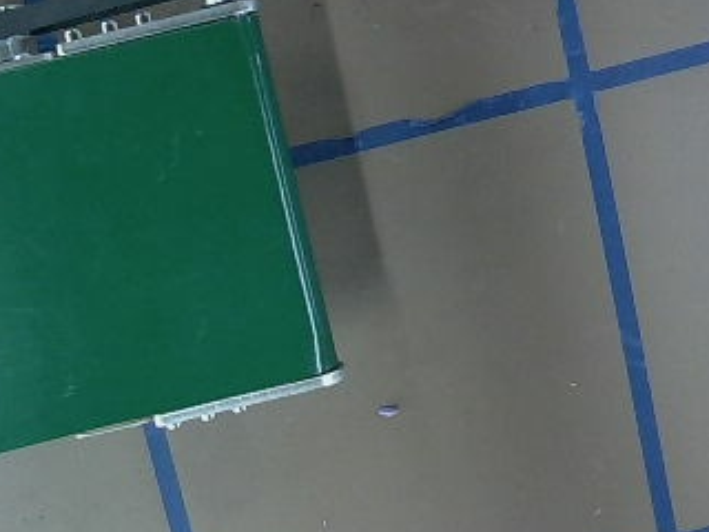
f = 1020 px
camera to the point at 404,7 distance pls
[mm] 481 millimetres
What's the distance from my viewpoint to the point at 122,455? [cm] 49.1 centimetres
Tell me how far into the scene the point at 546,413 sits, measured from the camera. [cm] 52.1 centimetres
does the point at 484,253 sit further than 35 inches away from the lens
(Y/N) N
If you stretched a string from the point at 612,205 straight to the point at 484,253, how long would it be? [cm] 6.7 centimetres
